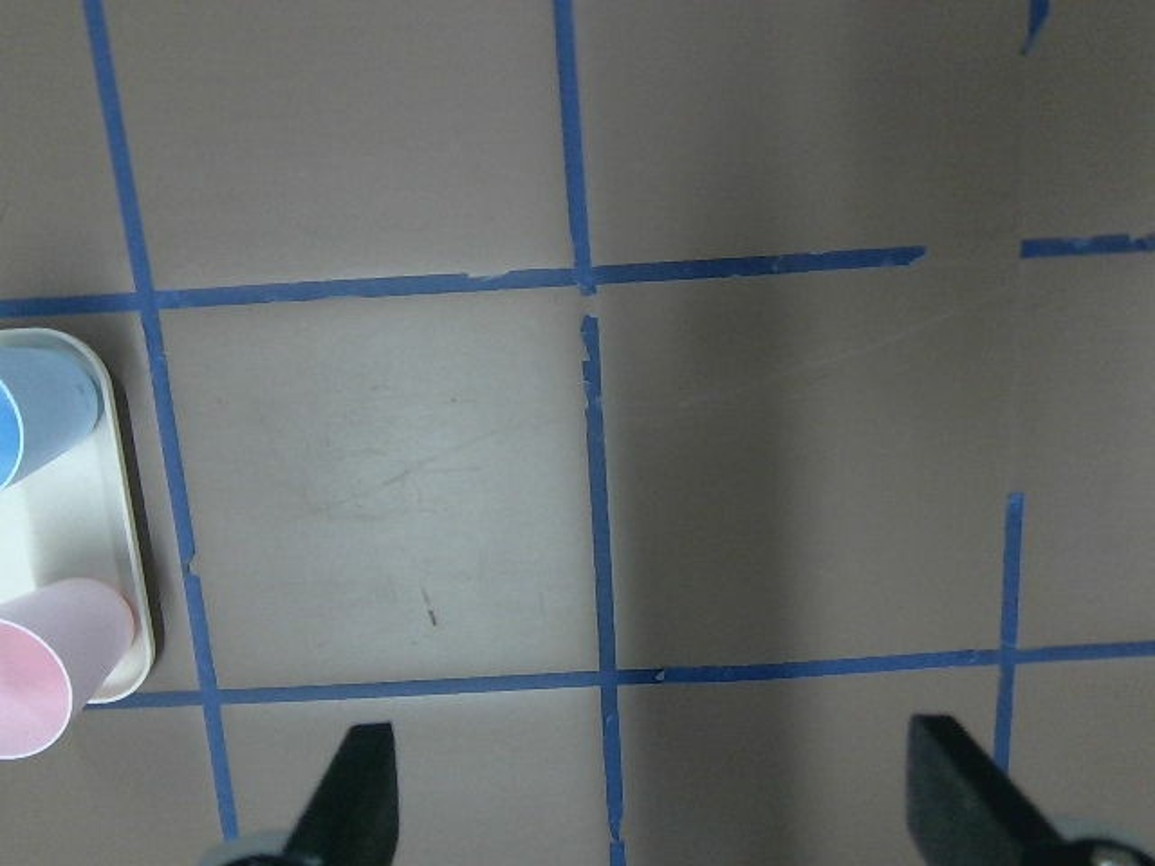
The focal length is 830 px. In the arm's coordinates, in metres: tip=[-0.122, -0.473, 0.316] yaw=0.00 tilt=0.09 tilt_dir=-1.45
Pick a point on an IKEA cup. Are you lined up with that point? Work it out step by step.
IKEA cup: at (65, 632)
Where the gripper would land: (598, 427)
Gap right in the image ≈ -0.274 m
Gap up in the image ≈ -0.090 m
Image right, in the arm's axes = (cos(yaw), sin(yaw)) = (cos(0.00), sin(0.00)) = (1.000, 0.000)
Image up, in the arm's axes = (-sin(yaw), cos(yaw)) = (0.000, 1.000)
Move = gap right × image right + gap up × image up = -0.274 × (1.000, 0.000) + (-0.090) × (0.000, 1.000) = (-0.274, -0.090) m
New position = tip + move = (-0.122, -0.473) + (-0.274, -0.090) = (-0.396, -0.563) m
Length of the move = √((-0.274)² + (-0.090)²) = 0.288 m
Lined up (within 0.02 m)? 0.288 ≥ 0.02, so no
